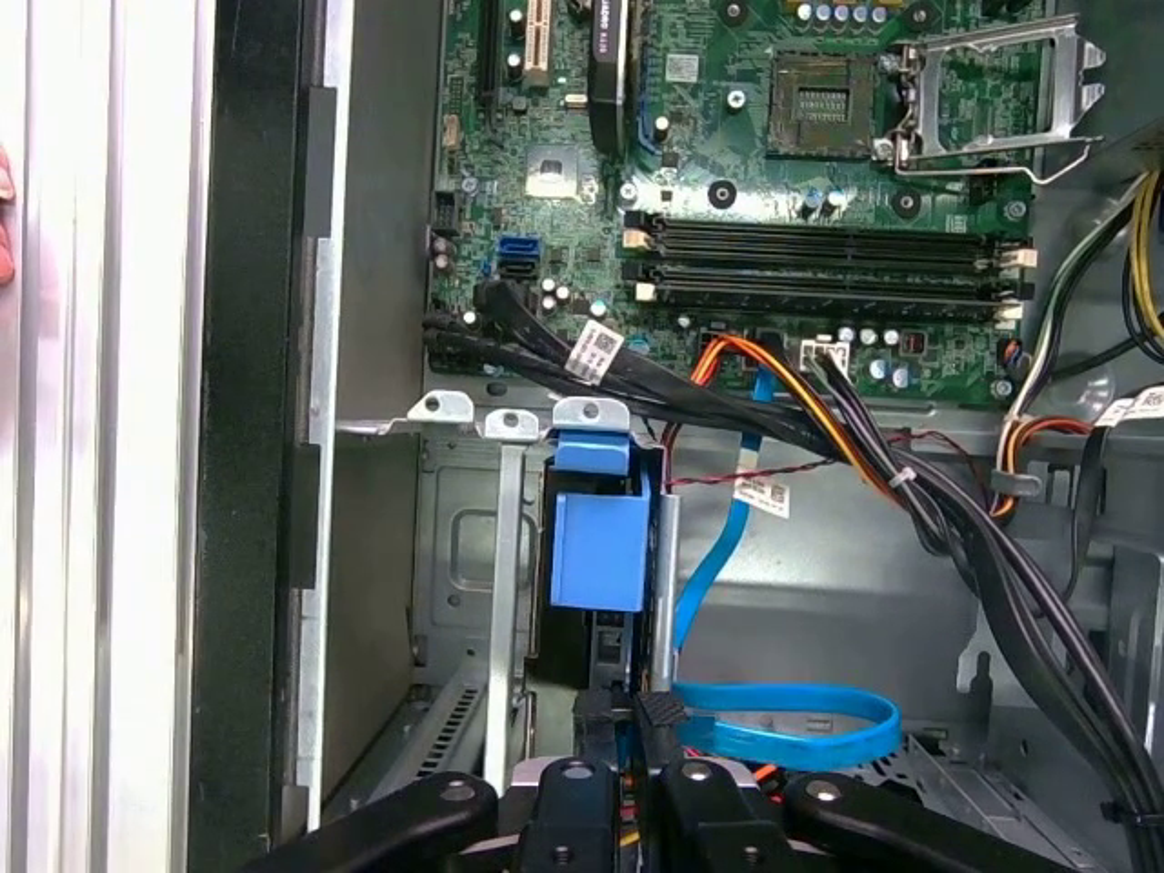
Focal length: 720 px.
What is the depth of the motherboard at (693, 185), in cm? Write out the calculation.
True span ≈ 24.4 cm
Edges: (438, 171), (1030, 204)
Apparent span = √((1030 - 438)² + (204 - 171)²) = 593 px
Depth = focal length × true span / apparent span = 720 × 24.4 / 593 = 29.6 cm
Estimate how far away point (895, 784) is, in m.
0.283
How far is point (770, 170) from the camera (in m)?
0.298
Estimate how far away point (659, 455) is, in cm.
17.5
